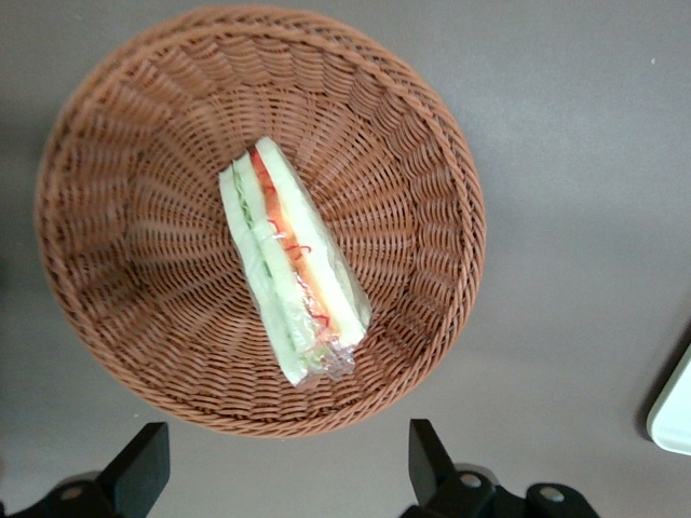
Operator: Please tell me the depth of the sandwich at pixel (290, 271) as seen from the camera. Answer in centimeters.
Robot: Its depth is about 23.7 centimeters.
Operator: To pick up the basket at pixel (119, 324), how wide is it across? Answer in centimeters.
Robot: Roughly 29.1 centimeters.
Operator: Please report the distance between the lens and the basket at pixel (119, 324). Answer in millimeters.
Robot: Its depth is about 307 millimeters.
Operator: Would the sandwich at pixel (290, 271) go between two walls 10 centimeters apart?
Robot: Yes
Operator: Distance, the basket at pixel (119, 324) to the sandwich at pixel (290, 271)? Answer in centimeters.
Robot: About 15.8 centimeters, straight-line.
